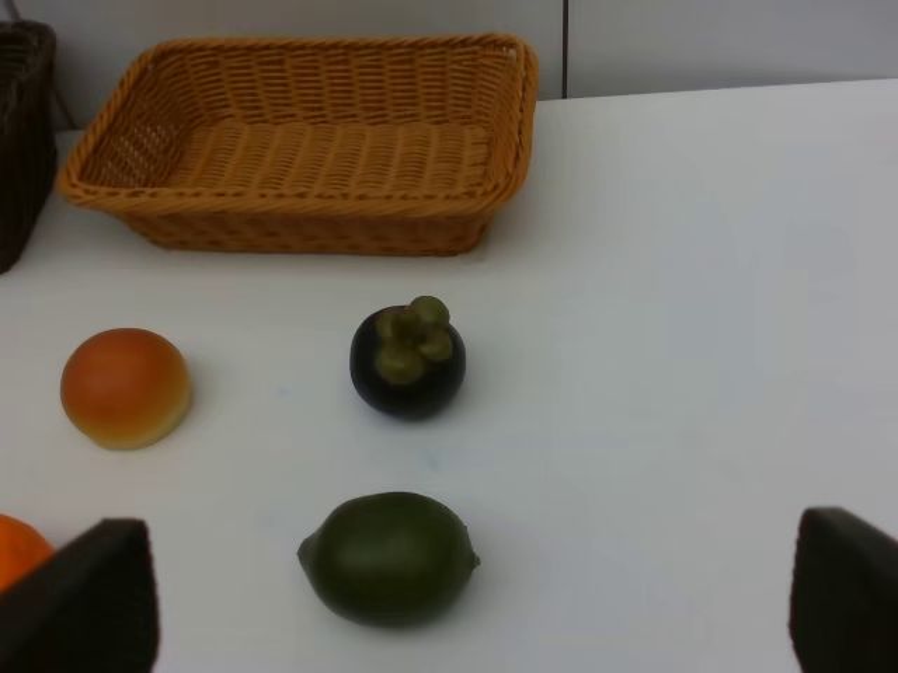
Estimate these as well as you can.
Query: If the arm jogs its gripper a bit to the right in the camera image, does that move it away from or toward the orange located at (25,550)?
Result: away from
Query: I want to add a text label beside the orange located at (25,550) on its side away from the gripper. Should it go to the right or left of the orange located at (25,550)?
Result: left
